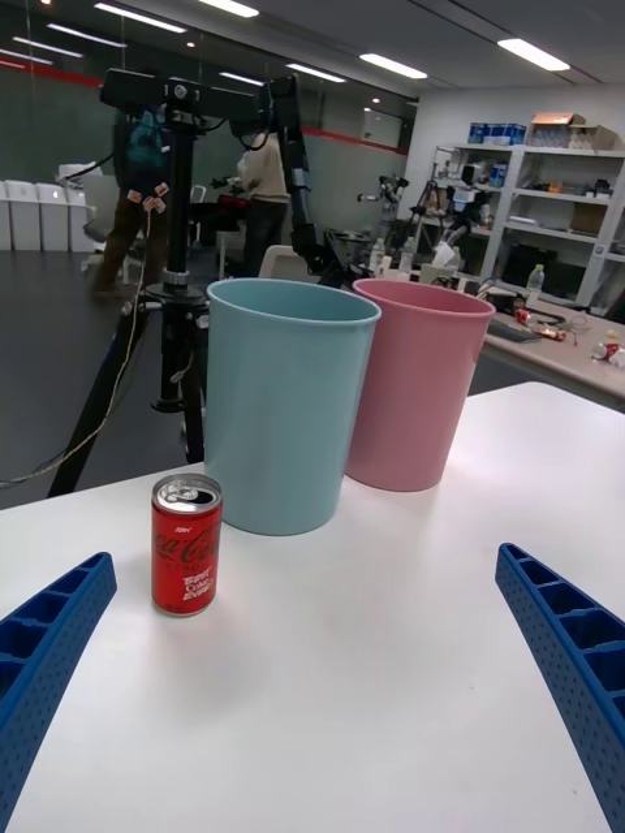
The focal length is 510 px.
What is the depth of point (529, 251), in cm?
706.8
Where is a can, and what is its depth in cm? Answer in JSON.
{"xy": [185, 518], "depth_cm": 35.9}
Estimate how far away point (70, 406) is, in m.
2.52
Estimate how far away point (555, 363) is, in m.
1.61
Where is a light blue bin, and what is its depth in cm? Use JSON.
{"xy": [285, 383], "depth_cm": 43.3}
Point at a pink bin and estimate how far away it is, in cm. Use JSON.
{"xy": [423, 357], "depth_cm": 53.7}
